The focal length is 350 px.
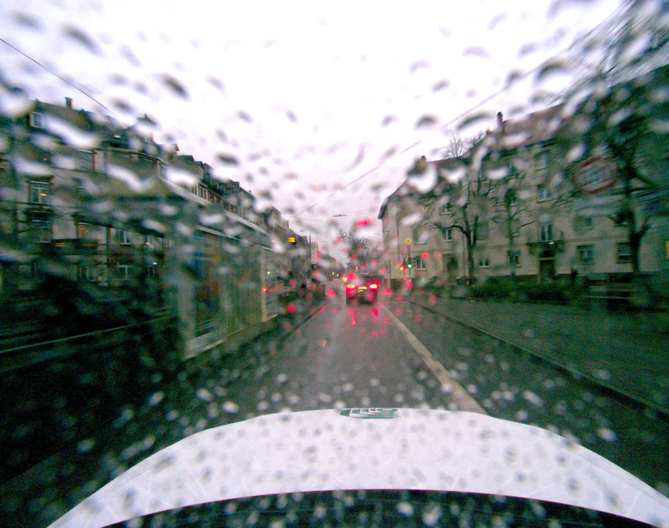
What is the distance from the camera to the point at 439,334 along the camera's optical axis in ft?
28.6

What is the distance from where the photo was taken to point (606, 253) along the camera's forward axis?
28.1m

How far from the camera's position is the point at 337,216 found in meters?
42.0

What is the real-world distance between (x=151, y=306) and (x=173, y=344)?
701 millimetres

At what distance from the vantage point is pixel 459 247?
3716cm

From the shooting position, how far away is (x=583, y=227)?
97.0 feet

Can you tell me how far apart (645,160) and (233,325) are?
7361mm

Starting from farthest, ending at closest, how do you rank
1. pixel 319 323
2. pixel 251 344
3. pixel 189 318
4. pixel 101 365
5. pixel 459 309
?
pixel 459 309, pixel 319 323, pixel 251 344, pixel 189 318, pixel 101 365

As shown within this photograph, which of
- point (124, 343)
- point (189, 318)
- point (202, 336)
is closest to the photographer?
point (124, 343)

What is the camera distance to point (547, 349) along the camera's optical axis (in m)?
6.11

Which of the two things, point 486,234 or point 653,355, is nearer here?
point 653,355

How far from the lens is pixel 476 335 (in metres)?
8.49

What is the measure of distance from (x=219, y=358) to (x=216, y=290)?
129cm

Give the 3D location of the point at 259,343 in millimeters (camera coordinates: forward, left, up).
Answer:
(7985, 1627, -1748)

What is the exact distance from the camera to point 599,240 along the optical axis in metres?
28.5

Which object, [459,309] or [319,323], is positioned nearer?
[319,323]

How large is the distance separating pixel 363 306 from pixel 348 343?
11.4m

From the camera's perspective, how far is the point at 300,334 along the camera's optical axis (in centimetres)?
932

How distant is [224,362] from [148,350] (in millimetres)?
2027

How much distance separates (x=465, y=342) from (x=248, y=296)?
16.4 feet

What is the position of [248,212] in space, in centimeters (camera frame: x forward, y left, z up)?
(7511, 1740, 1047)

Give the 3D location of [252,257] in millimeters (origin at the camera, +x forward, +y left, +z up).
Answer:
(8338, 1845, 141)

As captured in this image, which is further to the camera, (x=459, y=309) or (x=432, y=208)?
(x=432, y=208)
